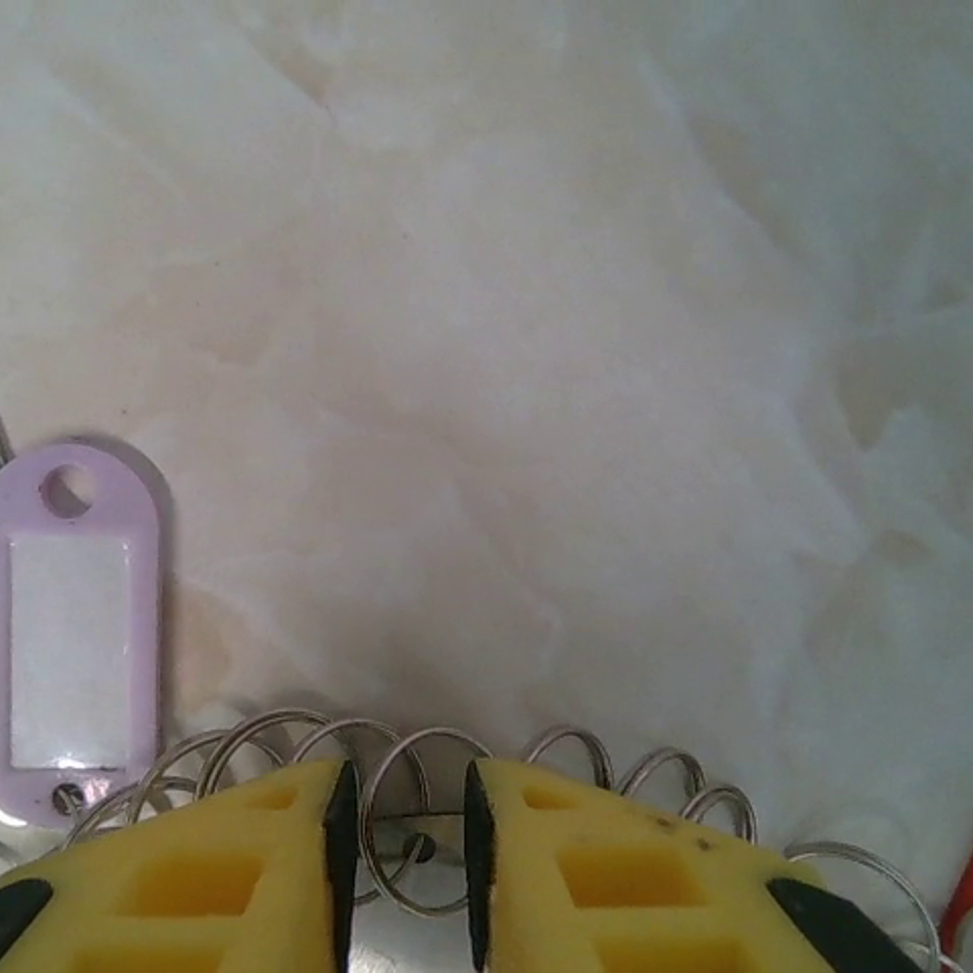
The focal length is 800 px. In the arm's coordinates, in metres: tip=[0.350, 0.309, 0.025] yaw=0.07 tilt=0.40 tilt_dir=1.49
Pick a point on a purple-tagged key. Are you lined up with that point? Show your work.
Purple-tagged key: at (69, 609)
Where the gripper would land: (405, 750)
Error right in the picture ≈ -0.043 m
Error up in the picture ≈ 0.020 m
Picture right, in the arm's axes = (cos(yaw), sin(yaw)) = (cos(0.07), sin(0.07)) = (0.998, 0.070)
Picture up, in the arm's axes = (-sin(yaw), cos(yaw)) = (-0.070, 0.998)
Move = error right × picture right + error up × picture up = -0.043 × (0.998, 0.070) + 0.020 × (-0.070, 0.998) = (-0.044, 0.017) m
Target = tip + move = (0.350, 0.309) + (-0.044, 0.017) = (0.306, 0.326) m
Distance to move = √((-0.044)² + 0.017²) = 0.047 m
Lined up (within 0.02 m)? 0.047 ≥ 0.02, so no
